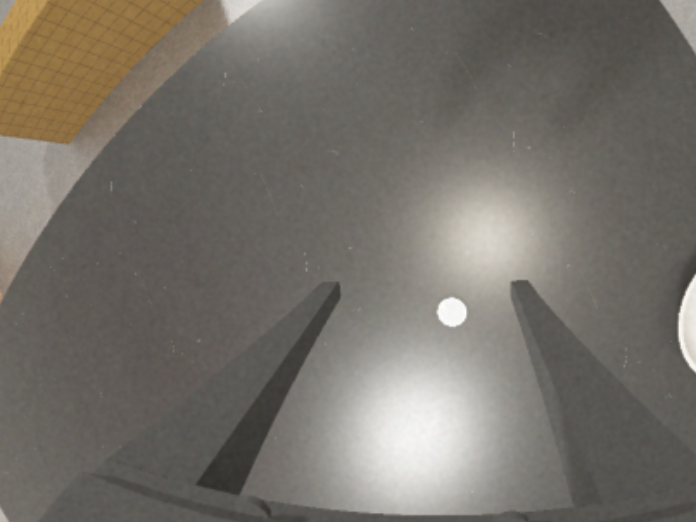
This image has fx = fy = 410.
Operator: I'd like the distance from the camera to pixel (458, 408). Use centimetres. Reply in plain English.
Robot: In this image, the depth of pixel (458, 408) is roughly 26.8 cm.
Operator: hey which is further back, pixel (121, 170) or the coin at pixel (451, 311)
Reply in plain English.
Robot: Seen from the camera, of pixel (121, 170) and the coin at pixel (451, 311) the further one is pixel (121, 170).
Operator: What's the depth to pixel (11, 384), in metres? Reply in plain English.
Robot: In camera coordinates, pixel (11, 384) has a depth of 0.528 m.
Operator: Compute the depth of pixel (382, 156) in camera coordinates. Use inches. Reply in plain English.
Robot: The depth of pixel (382, 156) is 10.6 in.
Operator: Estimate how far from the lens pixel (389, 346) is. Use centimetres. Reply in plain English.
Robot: Pixel (389, 346) has a depth from the camera of 28.1 cm.
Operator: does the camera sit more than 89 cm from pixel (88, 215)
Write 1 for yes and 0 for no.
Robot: 0
